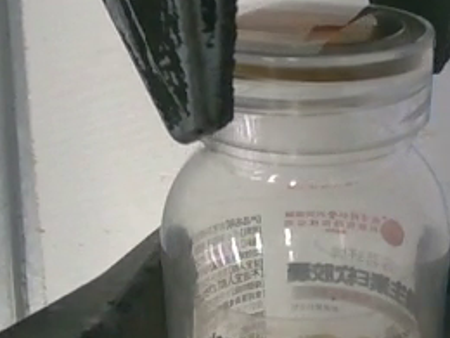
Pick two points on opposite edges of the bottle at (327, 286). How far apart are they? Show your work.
Actual span ≈ 4.7 cm
Endpoints: (165, 286), (443, 286)
Span in the image = 443 - 165 = 278 px
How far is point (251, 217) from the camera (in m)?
0.101
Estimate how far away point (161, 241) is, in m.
0.117
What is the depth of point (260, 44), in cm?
9.8
